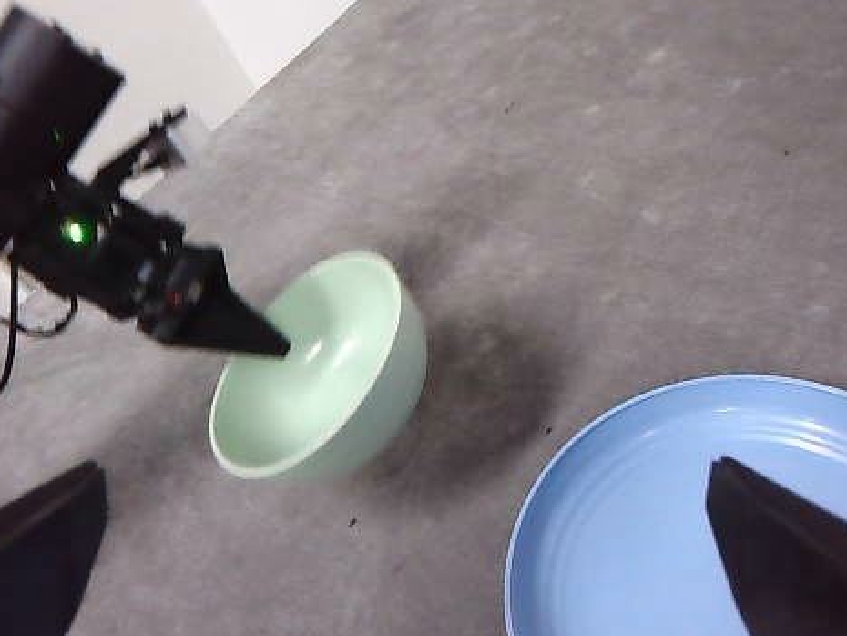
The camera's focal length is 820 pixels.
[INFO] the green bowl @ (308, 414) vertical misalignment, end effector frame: 17.3cm down
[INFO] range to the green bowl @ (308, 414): 48.6cm
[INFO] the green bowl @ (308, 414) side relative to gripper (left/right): left
